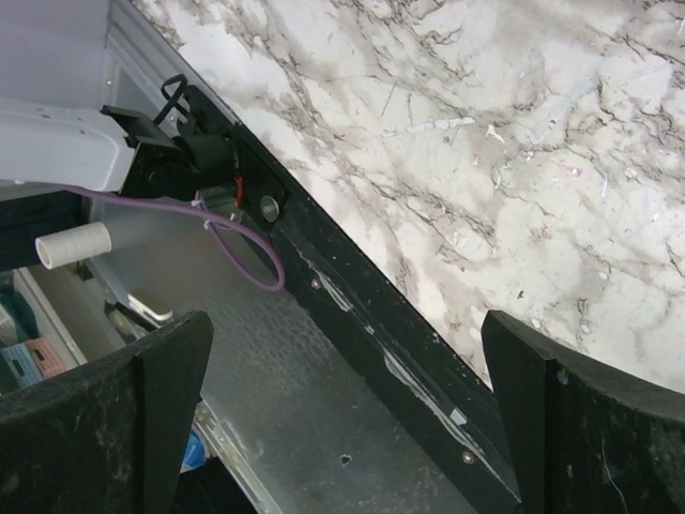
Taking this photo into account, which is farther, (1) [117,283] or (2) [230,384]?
(1) [117,283]

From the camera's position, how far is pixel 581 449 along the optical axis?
0.269 ft

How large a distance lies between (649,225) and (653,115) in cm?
7.0

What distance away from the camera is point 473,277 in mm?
394

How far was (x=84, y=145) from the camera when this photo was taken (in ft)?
1.27

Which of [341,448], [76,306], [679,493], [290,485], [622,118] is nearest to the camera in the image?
[679,493]

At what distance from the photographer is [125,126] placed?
0.43 m

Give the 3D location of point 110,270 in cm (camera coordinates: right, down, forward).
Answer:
(-45.5, 2.7, 93.3)

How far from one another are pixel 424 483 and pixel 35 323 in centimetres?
220.4

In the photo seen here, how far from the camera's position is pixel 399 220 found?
42.8 cm

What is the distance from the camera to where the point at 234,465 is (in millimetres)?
829

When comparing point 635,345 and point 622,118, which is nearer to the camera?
point 622,118

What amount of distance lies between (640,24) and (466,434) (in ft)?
1.21

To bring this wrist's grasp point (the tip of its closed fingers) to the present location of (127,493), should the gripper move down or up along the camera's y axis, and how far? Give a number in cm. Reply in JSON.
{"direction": "down", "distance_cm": 2.9}

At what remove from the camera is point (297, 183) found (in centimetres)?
50.4

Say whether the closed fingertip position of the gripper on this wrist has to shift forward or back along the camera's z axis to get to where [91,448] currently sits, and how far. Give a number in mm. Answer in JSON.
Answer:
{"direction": "back", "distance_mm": 65}

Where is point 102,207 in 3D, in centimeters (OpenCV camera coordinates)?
(-43.7, -9.1, 86.4)

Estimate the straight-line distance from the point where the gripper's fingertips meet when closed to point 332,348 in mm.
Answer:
407

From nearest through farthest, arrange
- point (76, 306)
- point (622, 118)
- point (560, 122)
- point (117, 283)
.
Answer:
point (622, 118) < point (560, 122) < point (117, 283) < point (76, 306)

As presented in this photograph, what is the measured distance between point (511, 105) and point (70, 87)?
0.65 meters

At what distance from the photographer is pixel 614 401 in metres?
0.07

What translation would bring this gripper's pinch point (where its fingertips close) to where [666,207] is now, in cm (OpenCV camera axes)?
(20.6, -5.1, 13.5)

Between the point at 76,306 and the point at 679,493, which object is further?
the point at 76,306

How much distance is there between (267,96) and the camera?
0.49 meters

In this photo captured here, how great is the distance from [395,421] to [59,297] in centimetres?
214.8

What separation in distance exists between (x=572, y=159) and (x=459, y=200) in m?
0.09

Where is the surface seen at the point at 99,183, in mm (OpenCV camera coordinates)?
(-214, -65, 418)
